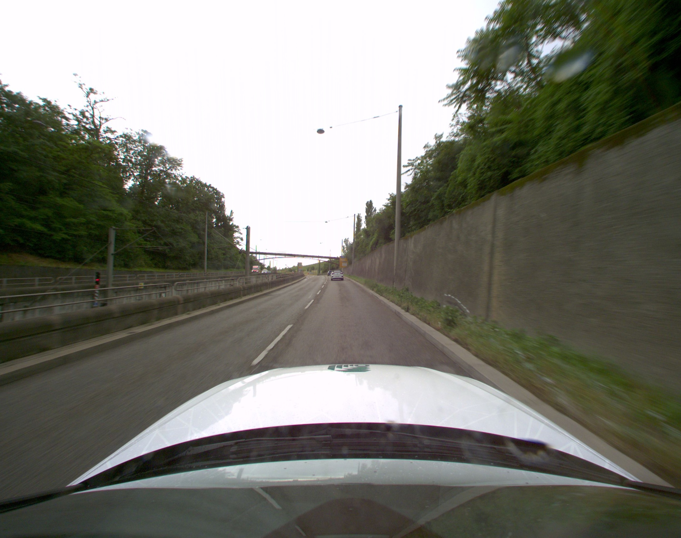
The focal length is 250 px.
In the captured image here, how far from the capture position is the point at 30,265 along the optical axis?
19310mm

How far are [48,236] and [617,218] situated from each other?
33190mm

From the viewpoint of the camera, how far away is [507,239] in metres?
5.38

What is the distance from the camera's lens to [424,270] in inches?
415

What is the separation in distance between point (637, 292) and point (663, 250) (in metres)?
0.51

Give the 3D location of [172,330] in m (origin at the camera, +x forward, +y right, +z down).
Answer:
(6.67, -4.53, 1.64)

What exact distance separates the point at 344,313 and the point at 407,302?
232 centimetres

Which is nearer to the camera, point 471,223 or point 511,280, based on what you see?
point 511,280

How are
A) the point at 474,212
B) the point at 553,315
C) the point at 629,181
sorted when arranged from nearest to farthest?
1. the point at 629,181
2. the point at 553,315
3. the point at 474,212

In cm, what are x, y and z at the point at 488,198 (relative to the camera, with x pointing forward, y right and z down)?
(631, 355, -169)

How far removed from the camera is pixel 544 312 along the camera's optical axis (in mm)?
4219

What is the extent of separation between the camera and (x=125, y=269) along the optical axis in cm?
2726

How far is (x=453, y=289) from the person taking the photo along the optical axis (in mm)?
7649

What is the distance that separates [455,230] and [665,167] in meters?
5.23

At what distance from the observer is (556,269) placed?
13.3 feet

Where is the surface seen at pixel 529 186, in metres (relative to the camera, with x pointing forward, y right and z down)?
(4.89, 3.53, -1.54)

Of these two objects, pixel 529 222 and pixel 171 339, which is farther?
pixel 171 339

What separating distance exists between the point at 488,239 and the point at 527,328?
2326 mm

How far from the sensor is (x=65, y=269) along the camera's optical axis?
68.9 ft

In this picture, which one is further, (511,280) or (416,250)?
(416,250)

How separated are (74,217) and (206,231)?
20.2 m

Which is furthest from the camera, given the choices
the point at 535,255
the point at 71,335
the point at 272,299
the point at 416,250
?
the point at 272,299

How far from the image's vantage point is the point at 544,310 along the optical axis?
422cm
